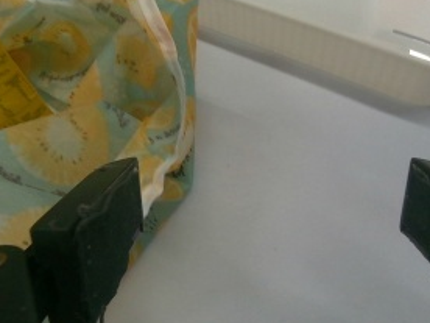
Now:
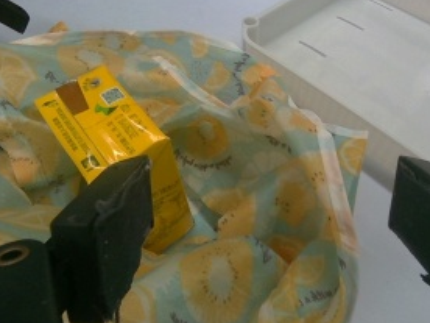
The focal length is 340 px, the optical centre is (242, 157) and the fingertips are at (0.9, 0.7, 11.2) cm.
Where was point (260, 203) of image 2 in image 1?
[102, 65]
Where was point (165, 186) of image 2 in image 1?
out of view
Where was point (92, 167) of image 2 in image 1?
out of view
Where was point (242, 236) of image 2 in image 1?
[91, 103]
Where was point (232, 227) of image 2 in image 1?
[80, 97]
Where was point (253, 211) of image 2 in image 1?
[96, 75]
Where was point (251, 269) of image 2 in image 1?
[105, 132]
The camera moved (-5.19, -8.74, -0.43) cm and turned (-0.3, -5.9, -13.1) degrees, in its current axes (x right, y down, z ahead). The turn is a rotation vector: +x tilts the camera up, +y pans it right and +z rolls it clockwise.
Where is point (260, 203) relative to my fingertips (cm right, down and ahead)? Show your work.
In image 1: (102, 65)
Lens distortion: small
With the camera's turn undone = (102, 65) rotated by (0.3, 5.9, 13.1) degrees = (164, 42)
Parallax in y = 42 − 203 = -161 px
Pixels from centre = 42 − 157 = -115 px
Depth = (focal length × move down − pixels from centre × move ahead) ÷ parallax = (340 × (-8.74) − (-115) × (-0.43)) ÷ (-161) = (-2971.6 − 49.45) ÷ (-161) = -3021.05 ÷ (-161) = 18.8 cm
Right of the camera = (x − centre x) × depth ÷ focal length = (260 − 242) × 18.8 ÷ 340 = 1.0 cm
Down from the camera = (y − centre y) × depth ÷ focal length = (203 − 157) × 18.8 ÷ 340 = 2.5 cm
From the fingertips = (right, down, depth) − fingertips = (1.0, 2.5, 18.8) − (0.9, 0.7, 11.2) = (0.1, 1.8, 7.6) cm
Between the fingers? no
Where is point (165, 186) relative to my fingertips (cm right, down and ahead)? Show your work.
In image 1: out of view, so can't triangulate
Estimated depth ≈ 17.7 cm
Right of the camera = (x − centre x) × depth ÷ focal length = (165 − 242) × 17.7 ÷ 340 = -4.0 cm
Down from the camera = (y − centre y) × depth ÷ focal length = (186 − 157) × 17.7 ÷ 340 = 1.5 cm
From the fingertips = (right, down, depth) − fingertips = (-4.0, 1.5, 17.7) − (0.9, 0.7, 11.2) = (-4.9, 0.8, 6.5) cm
Between the fingers? no
